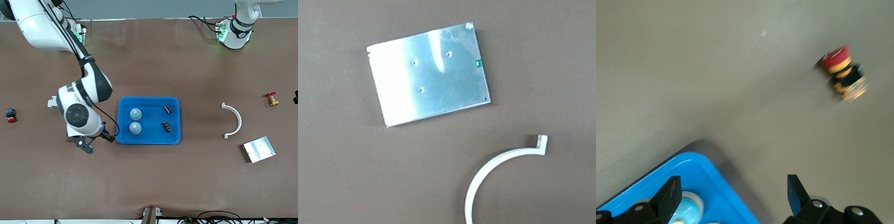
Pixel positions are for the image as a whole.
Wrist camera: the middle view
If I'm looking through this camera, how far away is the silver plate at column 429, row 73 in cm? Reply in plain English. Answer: The silver plate at column 429, row 73 appears at a camera distance of 51.9 cm.
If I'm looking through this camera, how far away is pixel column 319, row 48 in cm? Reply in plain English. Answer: Pixel column 319, row 48 appears at a camera distance of 55.2 cm.
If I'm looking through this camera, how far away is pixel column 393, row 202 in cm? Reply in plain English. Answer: Pixel column 393, row 202 appears at a camera distance of 56.0 cm.
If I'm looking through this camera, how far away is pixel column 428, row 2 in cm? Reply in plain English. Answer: Pixel column 428, row 2 appears at a camera distance of 55.5 cm.
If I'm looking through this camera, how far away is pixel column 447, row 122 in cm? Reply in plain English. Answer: Pixel column 447, row 122 appears at a camera distance of 56.0 cm.
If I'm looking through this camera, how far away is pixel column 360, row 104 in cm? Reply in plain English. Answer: Pixel column 360, row 104 appears at a camera distance of 55.6 cm.
